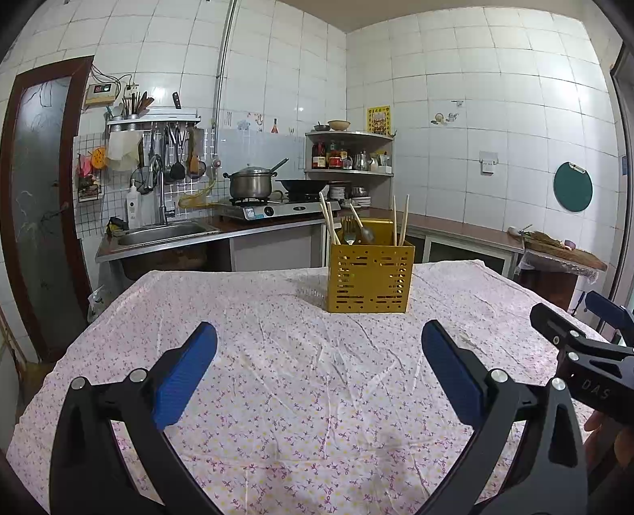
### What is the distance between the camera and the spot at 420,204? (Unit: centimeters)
190 centimeters

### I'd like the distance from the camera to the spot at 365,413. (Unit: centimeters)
24 centimeters

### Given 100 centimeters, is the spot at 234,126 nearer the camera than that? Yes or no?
no

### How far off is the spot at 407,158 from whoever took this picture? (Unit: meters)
1.88 meters

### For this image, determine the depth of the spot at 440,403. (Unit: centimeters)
24 centimeters

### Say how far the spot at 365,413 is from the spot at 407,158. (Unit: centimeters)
206 centimeters

